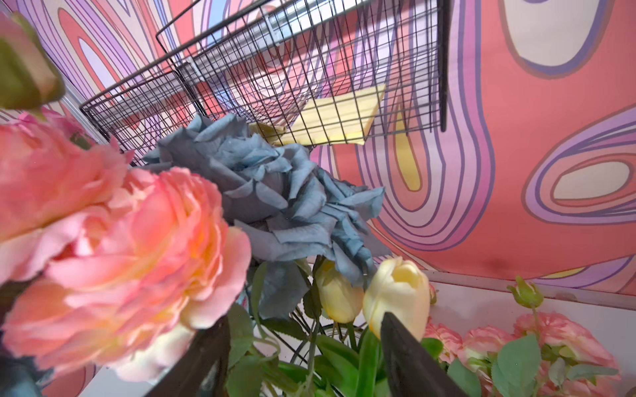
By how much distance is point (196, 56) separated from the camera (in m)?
0.326

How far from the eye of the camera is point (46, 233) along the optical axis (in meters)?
0.063

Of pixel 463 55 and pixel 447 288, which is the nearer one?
pixel 463 55

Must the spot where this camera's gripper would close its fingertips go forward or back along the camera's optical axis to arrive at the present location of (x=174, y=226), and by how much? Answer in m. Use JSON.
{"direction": "back", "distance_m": 0.021}

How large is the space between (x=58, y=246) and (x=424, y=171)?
38.7cm

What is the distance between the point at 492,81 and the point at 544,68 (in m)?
0.042

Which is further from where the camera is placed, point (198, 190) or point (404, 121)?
point (404, 121)

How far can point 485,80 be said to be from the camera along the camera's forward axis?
0.253 meters

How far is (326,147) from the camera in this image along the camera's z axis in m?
0.398

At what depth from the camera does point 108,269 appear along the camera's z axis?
0.199 ft

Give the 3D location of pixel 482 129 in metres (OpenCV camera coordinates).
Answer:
(0.224, -0.081, 0.283)

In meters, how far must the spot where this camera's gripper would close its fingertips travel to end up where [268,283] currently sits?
0.049

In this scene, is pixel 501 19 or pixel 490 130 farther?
pixel 490 130

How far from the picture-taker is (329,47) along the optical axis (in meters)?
0.296

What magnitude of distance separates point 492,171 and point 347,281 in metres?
0.298

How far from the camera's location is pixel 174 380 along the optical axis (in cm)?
6.2

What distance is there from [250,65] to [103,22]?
32.7 cm

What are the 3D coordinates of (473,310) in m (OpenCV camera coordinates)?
(0.280, 0.176, 0.372)

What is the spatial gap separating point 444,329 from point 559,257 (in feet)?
0.696

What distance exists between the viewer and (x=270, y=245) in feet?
0.355

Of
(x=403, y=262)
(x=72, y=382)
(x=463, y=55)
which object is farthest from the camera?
(x=72, y=382)

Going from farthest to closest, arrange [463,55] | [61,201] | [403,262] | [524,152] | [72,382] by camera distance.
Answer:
[72,382] > [524,152] > [463,55] > [403,262] > [61,201]

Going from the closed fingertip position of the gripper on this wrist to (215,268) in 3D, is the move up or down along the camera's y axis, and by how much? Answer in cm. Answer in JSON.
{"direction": "up", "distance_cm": 2.7}

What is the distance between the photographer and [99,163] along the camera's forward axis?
0.082m

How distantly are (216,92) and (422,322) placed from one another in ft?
1.334

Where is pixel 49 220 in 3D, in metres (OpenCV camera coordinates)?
(-0.076, 0.006, 0.066)

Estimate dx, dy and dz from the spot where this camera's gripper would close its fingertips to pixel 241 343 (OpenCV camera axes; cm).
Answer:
(-3.4, 1.9, 1.8)
